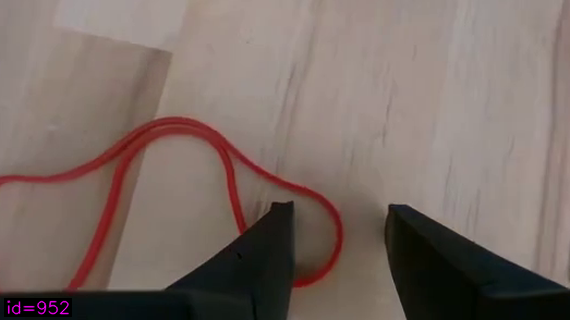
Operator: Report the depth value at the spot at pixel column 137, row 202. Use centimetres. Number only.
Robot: 8.9
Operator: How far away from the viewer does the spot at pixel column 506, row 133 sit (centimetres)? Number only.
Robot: 8.0
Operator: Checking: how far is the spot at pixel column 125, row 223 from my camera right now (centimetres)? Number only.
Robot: 8.9
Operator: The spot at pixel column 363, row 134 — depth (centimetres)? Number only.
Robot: 8.3
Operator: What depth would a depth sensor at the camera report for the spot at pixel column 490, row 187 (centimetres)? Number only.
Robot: 8.0
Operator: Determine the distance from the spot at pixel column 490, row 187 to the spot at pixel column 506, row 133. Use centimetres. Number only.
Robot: 1.4
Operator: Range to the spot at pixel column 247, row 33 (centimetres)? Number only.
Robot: 8.7
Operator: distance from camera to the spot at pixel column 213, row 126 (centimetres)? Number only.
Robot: 8.7
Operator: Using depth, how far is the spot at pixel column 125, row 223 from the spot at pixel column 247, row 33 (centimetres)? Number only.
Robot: 5.5
